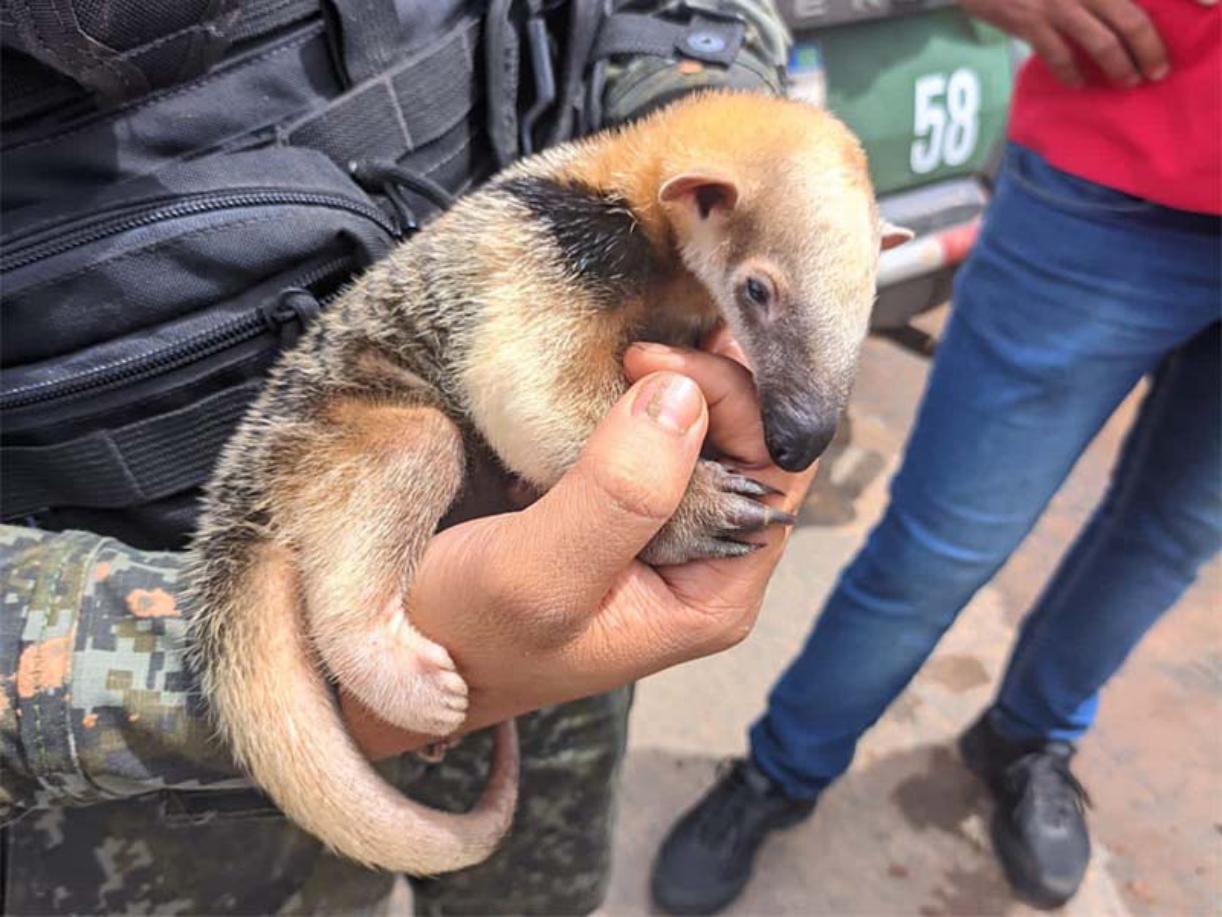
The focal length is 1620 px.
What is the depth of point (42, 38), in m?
0.811
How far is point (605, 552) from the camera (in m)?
0.858
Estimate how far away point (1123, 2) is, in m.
1.122
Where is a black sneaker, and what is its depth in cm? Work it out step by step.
Location: (1033, 812)
Endpoints: (987, 714), (1066, 900)
Apparent size = √((1066 − 987)² + (900 − 714)²) = 202 px
Actual size ≈ 20.0 cm
Depth = focal length × actual size ÷ apparent size = 1620 × 20.0 ÷ 202 = 160.4 cm
